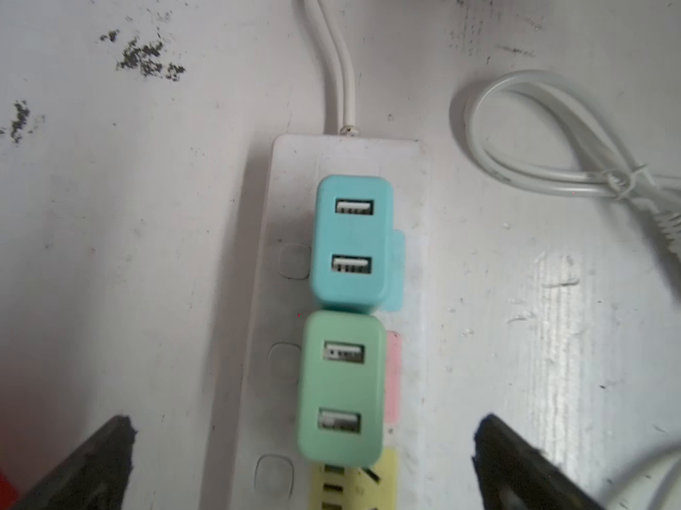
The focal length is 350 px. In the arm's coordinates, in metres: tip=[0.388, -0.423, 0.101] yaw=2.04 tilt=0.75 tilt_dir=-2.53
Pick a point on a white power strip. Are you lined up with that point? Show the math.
White power strip: at (271, 470)
Going straight down, the gripper lands at: (302, 426)
Offset right in the image ≈ -0.018 m
Offset up in the image ≈ -0.024 m
Image right, in the arm's axes = (cos(yaw), sin(yaw)) = (cos(2.04), sin(2.04)) = (-0.452, 0.892)
Image up, in the arm's axes = (-sin(yaw), cos(yaw)) = (-0.892, -0.452)
Move = offset right × image right + offset up × image up = -0.018 × (-0.452, 0.892) + (-0.024) × (-0.892, -0.452) = (0.030, -0.005) m
Goal = tip + move = (0.388, -0.423) + (0.030, -0.005) = (0.418, -0.428) m
Length of the move = √(0.030² + (-0.005)²) = 0.030 m
Lined up (within 0.02 m)? 0.030 ≥ 0.02, so no
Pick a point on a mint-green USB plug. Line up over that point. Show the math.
Mint-green USB plug: at (343, 351)
Going straight down, the gripper lands at: (302, 426)
Offset right in the image ≈ 0.012 m
Offset up in the image ≈ 0.020 m
Image right, in the arm's axes = (cos(yaw), sin(yaw)) = (cos(2.04), sin(2.04)) = (-0.452, 0.892)
Image up, in the arm's axes = (-sin(yaw), cos(yaw)) = (-0.892, -0.452)
Move = offset right × image right + offset up × image up = 0.012 × (-0.452, 0.892) + 0.020 × (-0.892, -0.452) = (-0.023, 0.002) m
Goal = tip + move = (0.388, -0.423) + (-0.023, 0.002) = (0.365, -0.421) m
Length of the move = √((-0.023)² + 0.002²) = 0.023 m
Lined up before the move (within 0.02 m)? 0.023 ≥ 0.02, so no
